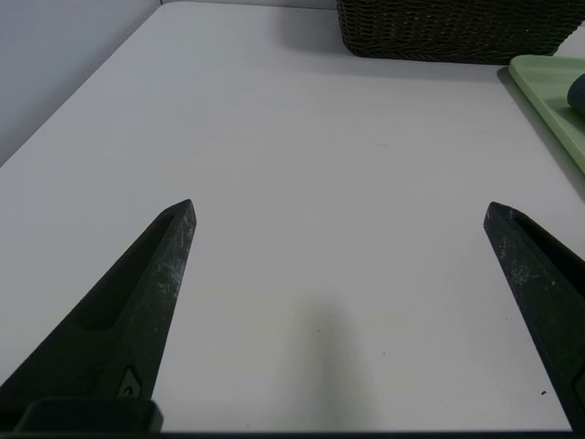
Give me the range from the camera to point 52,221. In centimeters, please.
Approximately 24.7 cm
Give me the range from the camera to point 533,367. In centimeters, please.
Approximately 18.0 cm
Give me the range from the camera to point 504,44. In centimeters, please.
Approximately 41.0 cm
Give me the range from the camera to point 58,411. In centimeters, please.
Approximately 5.7 cm
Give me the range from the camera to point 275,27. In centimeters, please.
Approximately 49.9 cm
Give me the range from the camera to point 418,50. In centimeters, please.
Approximately 42.2 cm
